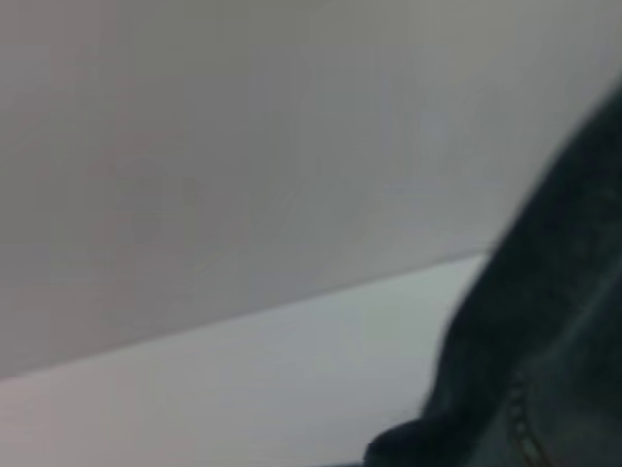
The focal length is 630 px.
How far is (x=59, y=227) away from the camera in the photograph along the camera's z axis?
13.75 inches

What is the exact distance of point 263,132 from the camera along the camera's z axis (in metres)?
0.421

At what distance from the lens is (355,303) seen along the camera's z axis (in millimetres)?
498

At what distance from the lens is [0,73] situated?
30.8 centimetres

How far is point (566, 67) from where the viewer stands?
656 mm

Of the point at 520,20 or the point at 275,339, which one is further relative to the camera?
the point at 520,20

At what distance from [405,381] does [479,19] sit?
325mm

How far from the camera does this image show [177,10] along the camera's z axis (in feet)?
1.164

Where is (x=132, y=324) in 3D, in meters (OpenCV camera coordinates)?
(-0.111, 0.056, 0.394)

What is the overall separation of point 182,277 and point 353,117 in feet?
0.576

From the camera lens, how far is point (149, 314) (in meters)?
0.401

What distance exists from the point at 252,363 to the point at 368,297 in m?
0.156

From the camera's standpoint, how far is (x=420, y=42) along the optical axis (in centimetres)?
49.8

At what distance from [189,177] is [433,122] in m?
0.240

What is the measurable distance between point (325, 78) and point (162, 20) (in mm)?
131

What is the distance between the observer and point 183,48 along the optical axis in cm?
36.4

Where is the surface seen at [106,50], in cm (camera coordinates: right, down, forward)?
(-10.8, -9.7, 33.6)

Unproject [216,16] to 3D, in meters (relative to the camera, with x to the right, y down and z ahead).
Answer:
(-0.055, -0.127, 0.371)

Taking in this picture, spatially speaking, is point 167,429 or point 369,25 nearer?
point 167,429

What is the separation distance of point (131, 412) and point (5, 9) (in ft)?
0.671
